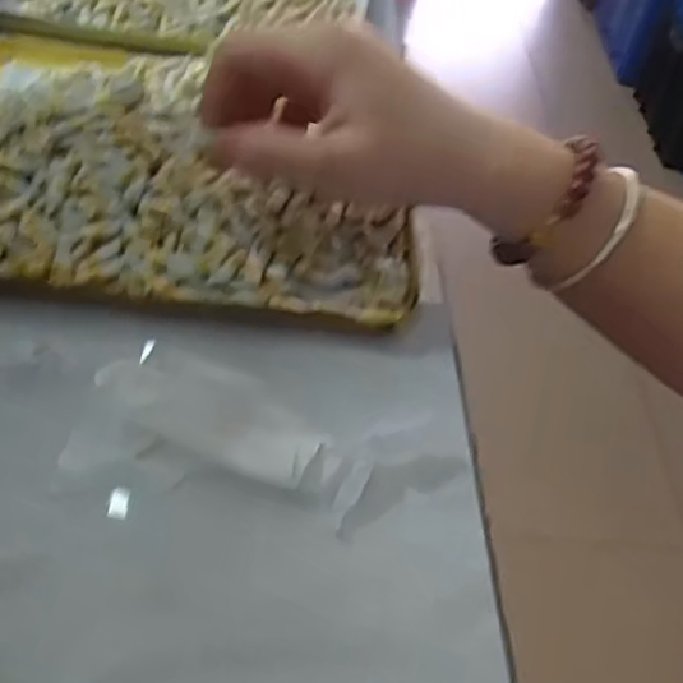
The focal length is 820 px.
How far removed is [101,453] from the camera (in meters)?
0.274

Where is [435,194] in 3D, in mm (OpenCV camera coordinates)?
(37, -58, 330)

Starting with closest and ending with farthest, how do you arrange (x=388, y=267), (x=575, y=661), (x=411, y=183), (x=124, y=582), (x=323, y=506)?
(x=124, y=582) → (x=323, y=506) → (x=411, y=183) → (x=388, y=267) → (x=575, y=661)

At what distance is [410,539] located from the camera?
0.909 ft

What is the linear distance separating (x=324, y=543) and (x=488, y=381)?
101.2 cm

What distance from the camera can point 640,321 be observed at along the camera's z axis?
0.368 m

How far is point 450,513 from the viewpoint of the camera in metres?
0.288

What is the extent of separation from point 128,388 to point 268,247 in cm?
10.6

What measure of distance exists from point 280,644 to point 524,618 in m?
1.143

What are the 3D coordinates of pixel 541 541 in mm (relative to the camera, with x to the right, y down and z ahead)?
(308, 311, 1292)

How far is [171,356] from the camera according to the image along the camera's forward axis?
0.308m

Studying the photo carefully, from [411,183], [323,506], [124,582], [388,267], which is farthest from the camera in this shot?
[388,267]

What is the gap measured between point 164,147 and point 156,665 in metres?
0.236

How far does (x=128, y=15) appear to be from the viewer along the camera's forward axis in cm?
48.9

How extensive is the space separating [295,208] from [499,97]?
200.1 centimetres

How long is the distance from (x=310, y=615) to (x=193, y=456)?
2.69 inches

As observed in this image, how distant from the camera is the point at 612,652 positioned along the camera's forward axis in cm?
127.1

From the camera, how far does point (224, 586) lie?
0.823 feet

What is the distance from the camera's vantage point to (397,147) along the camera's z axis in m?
0.318

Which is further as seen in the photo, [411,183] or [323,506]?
[411,183]

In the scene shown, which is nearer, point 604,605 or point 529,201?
point 529,201

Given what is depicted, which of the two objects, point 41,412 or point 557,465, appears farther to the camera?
point 557,465

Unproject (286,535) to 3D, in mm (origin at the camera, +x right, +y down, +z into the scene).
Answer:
(-18, 64, 268)
